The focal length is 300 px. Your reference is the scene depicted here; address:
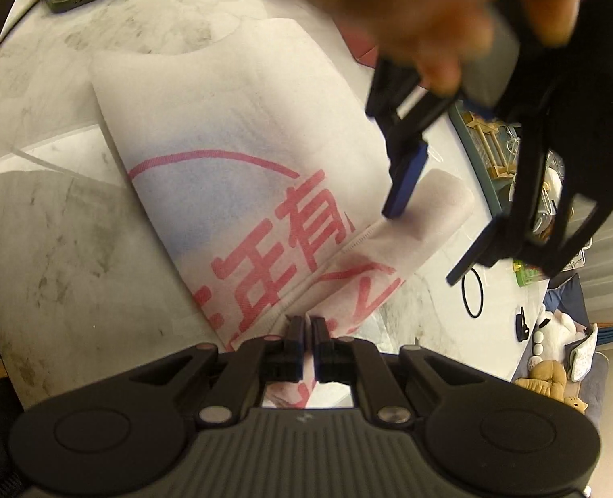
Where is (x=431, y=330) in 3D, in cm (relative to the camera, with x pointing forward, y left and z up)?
(23.4, -10.6, -6.8)

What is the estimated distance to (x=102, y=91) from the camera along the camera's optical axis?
0.426 ft

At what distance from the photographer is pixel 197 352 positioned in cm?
8.6

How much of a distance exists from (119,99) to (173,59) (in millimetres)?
51

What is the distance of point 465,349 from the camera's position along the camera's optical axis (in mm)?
260

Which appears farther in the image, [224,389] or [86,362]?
[86,362]

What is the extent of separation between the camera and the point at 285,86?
0.678 ft

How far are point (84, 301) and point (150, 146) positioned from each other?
0.09m

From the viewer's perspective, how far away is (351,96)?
247 mm

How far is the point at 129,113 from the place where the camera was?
5.42 inches

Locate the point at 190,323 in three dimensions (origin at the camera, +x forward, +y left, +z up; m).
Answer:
(0.137, 0.057, -0.036)

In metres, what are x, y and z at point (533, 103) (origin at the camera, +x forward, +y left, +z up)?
(0.073, -0.079, 0.052)

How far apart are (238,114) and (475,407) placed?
0.19 metres

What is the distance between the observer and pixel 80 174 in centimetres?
11.9

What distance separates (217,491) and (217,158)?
162 mm

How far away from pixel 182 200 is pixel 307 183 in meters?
0.08

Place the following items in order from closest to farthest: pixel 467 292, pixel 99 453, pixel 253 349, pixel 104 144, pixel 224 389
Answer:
1. pixel 99 453
2. pixel 224 389
3. pixel 253 349
4. pixel 104 144
5. pixel 467 292

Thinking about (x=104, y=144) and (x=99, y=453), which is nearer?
(x=99, y=453)

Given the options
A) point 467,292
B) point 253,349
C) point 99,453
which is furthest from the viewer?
point 467,292

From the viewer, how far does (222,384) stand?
0.07m

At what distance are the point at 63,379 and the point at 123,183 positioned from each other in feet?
0.33

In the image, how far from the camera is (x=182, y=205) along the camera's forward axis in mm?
147

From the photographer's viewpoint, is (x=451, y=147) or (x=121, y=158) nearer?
(x=121, y=158)
